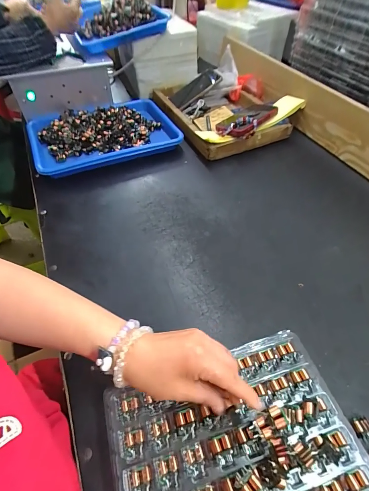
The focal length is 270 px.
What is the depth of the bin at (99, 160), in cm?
66.5
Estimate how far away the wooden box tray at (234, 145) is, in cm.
74.1
